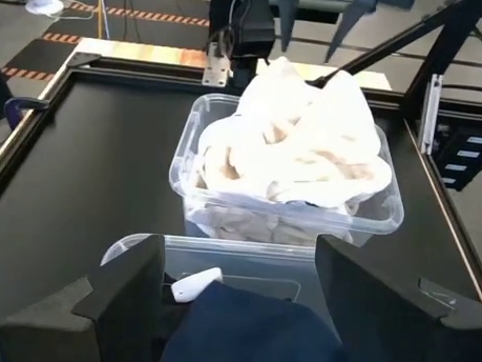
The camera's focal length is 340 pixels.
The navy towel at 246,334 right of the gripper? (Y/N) Y
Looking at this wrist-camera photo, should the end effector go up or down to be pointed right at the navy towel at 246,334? down
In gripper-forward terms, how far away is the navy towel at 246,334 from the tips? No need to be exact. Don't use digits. one hundred forty-two millimetres
